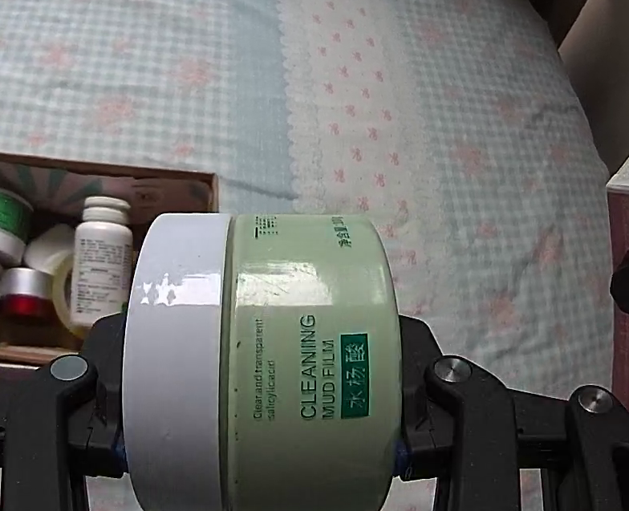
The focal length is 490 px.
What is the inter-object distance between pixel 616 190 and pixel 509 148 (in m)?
0.533

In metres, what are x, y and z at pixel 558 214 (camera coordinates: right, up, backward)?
(0.326, 0.040, -0.604)

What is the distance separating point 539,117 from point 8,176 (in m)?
0.685

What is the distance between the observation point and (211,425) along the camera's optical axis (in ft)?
0.239

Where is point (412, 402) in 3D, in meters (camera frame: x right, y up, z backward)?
(0.017, -0.026, -0.082)

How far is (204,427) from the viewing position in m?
0.073

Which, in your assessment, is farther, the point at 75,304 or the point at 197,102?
the point at 197,102

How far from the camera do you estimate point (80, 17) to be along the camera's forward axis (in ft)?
1.712

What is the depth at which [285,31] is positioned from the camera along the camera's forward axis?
595 mm

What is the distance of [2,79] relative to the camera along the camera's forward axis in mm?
467

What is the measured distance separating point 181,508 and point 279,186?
45.8 cm

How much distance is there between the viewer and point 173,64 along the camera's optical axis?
53.6 centimetres

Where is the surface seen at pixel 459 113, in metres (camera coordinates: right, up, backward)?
(0.196, 0.182, -0.622)

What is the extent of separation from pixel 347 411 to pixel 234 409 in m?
0.017

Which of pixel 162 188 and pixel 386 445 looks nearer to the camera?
pixel 386 445

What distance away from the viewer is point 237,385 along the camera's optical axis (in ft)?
0.244

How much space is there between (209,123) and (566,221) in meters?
0.475

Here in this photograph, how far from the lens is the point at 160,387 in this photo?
7.3 centimetres

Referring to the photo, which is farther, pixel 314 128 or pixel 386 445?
pixel 314 128

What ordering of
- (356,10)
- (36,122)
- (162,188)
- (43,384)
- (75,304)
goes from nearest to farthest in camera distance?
1. (43,384)
2. (75,304)
3. (162,188)
4. (36,122)
5. (356,10)

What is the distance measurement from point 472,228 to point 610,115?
0.527m

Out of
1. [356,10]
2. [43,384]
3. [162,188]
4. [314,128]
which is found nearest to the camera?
[43,384]

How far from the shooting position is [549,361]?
527 mm
